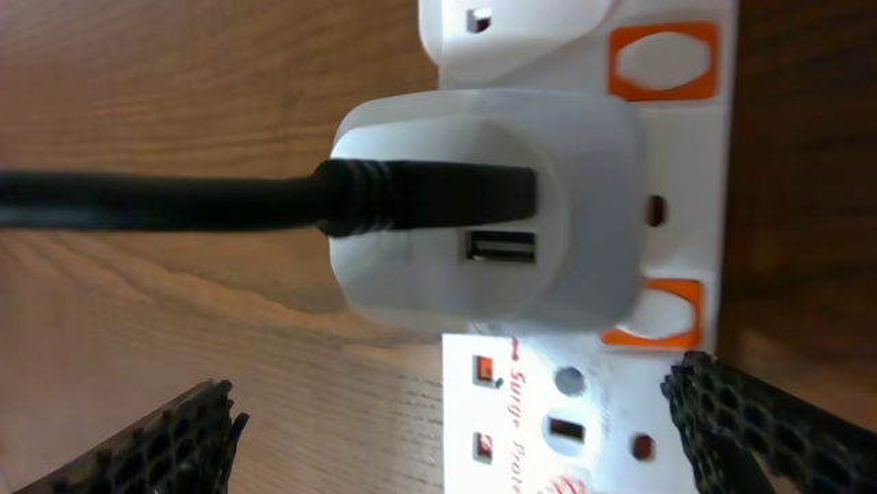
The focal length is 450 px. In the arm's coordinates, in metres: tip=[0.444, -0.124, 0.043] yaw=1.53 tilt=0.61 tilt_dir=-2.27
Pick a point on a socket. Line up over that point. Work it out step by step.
Socket: pixel (576, 410)
Going straight down, the gripper lands at: (483, 369)
Offset right in the image ≈ 0.024 m
Offset up in the image ≈ -0.007 m
Image right, in the arm's axes = (cos(yaw), sin(yaw)) = (cos(1.53), sin(1.53)) = (0.041, 0.999)
Image up, in the arm's axes = (-sin(yaw), cos(yaw)) = (-0.999, 0.041)
Move = offset right × image right + offset up × image up = 0.024 × (0.041, 0.999) + (-0.007) × (-0.999, 0.041) = (0.008, 0.024) m
Goal = tip + move = (0.444, -0.124) + (0.008, 0.024) = (0.452, -0.100) m
Length of the move = √(0.008² + 0.024²) = 0.025 m
Lined up before the move (within 0.02 m)? 0.025 ≥ 0.02, so no
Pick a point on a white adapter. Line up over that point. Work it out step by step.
White adapter: pixel (498, 291)
Going straight down, the gripper lands at: (483, 369)
Offset right in the image ≈ 0.016 m
Offset up in the image ≈ 0.027 m
Image right, in the arm's axes = (cos(yaw), sin(yaw)) = (cos(1.53), sin(1.53)) = (0.041, 0.999)
Image up, in the arm's axes = (-sin(yaw), cos(yaw)) = (-0.999, 0.041)
Move = offset right × image right + offset up × image up = 0.016 × (0.041, 0.999) + 0.027 × (-0.999, 0.041) = (-0.026, 0.017) m
Goal = tip + move = (0.444, -0.124) + (-0.026, 0.017) = (0.418, -0.107) m
Length of the move = √((-0.026)² + 0.017²) = 0.031 m
Lined up before the move (within 0.02 m)? 0.031 ≥ 0.02, so no
